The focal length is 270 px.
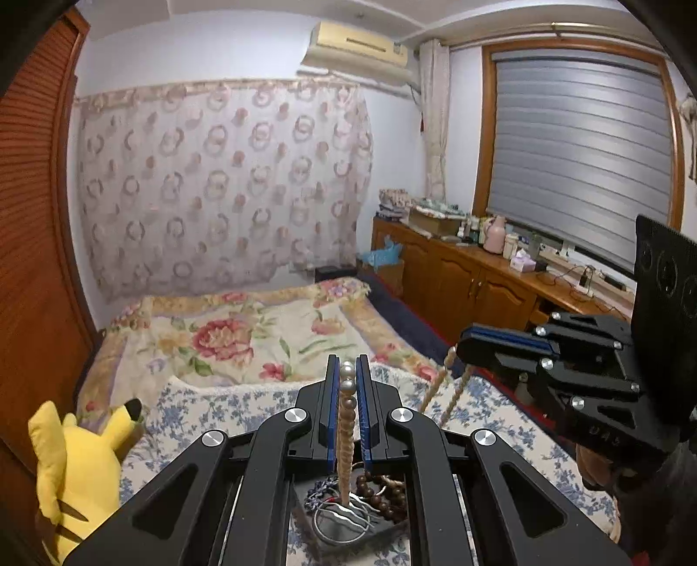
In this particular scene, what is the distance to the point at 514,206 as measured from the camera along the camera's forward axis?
157.3 cm

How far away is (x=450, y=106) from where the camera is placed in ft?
5.639

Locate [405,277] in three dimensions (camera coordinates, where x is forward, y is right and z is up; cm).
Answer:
(204.4, 44.2, 14.5)

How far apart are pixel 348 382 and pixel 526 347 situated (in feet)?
0.307

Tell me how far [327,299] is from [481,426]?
1.031 meters

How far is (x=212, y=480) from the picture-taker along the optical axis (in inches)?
1.97

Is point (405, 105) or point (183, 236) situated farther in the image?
point (405, 105)

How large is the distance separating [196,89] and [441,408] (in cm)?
216.0

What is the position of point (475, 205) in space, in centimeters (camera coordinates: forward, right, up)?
(180.2, 97.1, 69.6)

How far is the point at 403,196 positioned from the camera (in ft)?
7.041

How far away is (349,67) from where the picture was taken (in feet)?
4.956

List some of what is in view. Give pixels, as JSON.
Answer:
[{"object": "dark jewelry tray", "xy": [384, 529]}]

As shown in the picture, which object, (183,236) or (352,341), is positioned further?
(183,236)

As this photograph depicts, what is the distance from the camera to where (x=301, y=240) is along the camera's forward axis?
2.083 metres

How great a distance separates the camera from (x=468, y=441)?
0.217ft

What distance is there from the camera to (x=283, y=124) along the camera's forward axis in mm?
1616

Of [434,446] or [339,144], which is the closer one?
[434,446]

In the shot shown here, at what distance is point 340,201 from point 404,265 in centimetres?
71.9
